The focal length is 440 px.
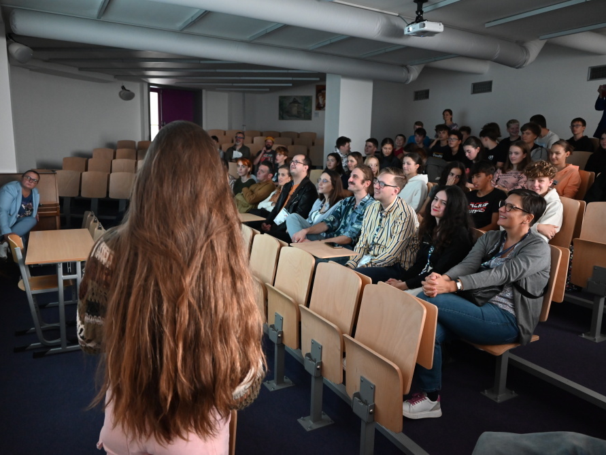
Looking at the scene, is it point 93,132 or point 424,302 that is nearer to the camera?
point 424,302

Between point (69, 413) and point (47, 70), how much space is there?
9607 mm

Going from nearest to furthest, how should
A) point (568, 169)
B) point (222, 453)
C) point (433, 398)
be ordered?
point (222, 453), point (433, 398), point (568, 169)

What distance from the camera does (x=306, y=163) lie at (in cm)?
488

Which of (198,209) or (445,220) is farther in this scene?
(445,220)

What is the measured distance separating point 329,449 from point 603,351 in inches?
83.2

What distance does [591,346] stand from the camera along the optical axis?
122 inches

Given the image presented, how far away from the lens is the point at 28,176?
183 inches

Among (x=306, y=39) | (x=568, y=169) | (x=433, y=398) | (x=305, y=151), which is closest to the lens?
(x=433, y=398)

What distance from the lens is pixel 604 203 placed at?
3.50m

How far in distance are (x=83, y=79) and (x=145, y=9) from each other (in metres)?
6.89

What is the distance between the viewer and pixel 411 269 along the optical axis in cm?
306

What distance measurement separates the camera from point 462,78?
9.15 metres

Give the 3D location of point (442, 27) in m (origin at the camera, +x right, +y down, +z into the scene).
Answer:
(1.51, -2.16, 4.81)

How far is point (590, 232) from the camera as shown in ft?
11.7

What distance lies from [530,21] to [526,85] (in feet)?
8.82

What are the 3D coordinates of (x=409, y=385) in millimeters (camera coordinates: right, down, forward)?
(438, 654, 1835)

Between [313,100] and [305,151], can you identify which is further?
[313,100]

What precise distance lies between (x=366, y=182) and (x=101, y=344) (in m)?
3.05

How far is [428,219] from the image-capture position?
3.06 m

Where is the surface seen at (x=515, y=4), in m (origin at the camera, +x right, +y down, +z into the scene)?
(2.33, -2.43, 4.85)

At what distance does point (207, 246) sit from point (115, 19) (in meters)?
5.90

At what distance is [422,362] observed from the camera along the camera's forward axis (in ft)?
6.58
